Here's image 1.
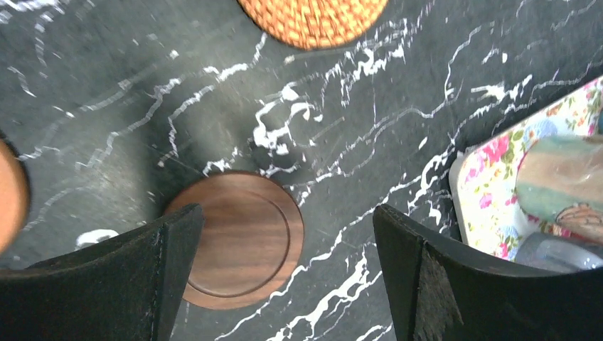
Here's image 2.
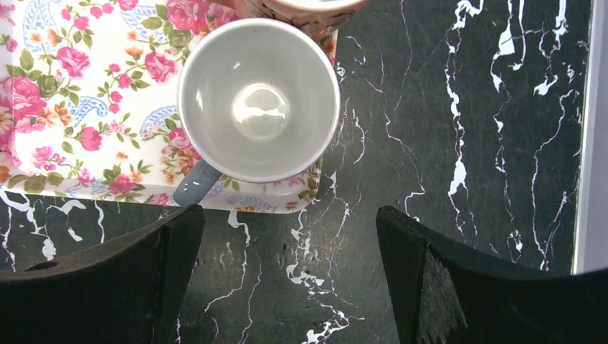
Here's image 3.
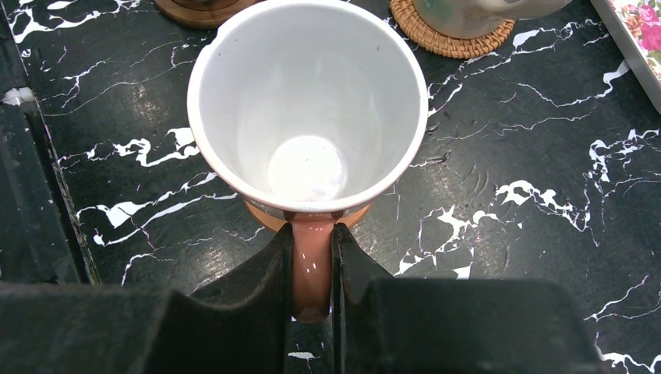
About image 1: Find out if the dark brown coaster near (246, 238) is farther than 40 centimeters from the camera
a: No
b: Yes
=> a
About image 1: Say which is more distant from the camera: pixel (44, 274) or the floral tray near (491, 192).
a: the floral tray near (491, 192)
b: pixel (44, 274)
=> a
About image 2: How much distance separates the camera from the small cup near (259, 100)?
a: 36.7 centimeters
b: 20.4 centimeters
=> b
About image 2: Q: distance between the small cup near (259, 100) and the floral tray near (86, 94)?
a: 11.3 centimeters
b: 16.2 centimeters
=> a
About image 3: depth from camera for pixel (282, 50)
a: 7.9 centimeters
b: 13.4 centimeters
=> b
